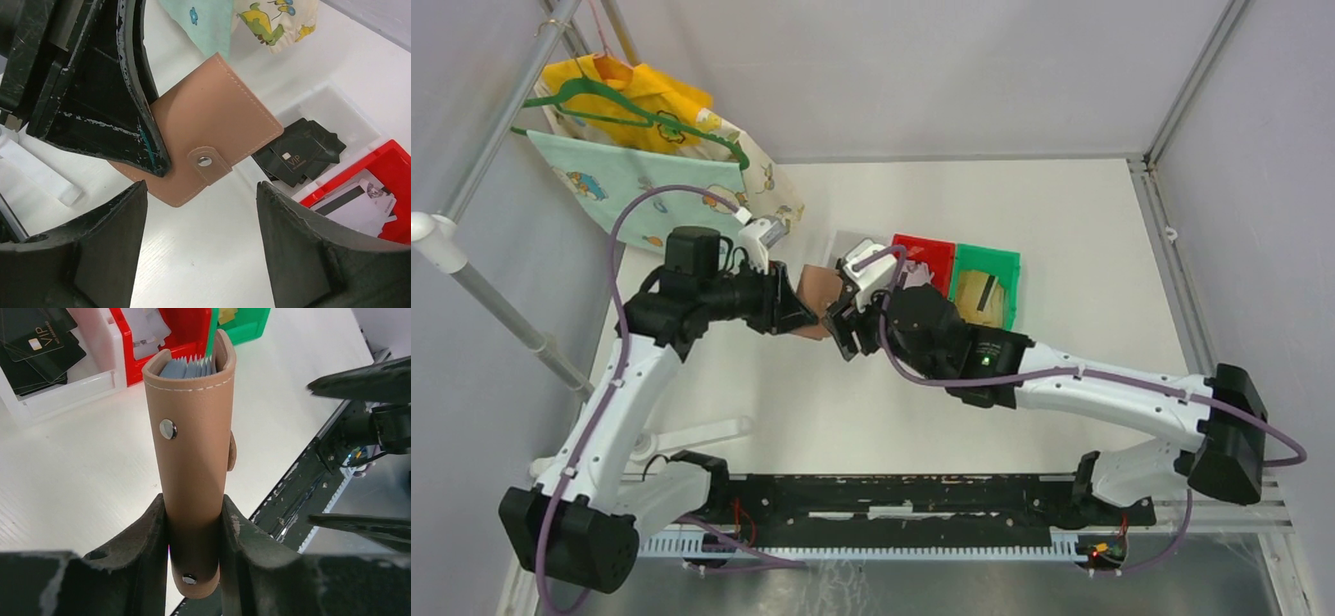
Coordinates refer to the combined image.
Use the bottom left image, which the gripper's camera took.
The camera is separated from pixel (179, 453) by 8.9 centimeters.
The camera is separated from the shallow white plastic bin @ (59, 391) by 26.7 centimeters.
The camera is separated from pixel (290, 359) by 51.4 centimeters.
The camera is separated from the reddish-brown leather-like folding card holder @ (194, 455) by 8.9 centimeters.
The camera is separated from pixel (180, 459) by 9.0 centimeters.
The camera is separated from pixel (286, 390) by 50.3 centimeters.
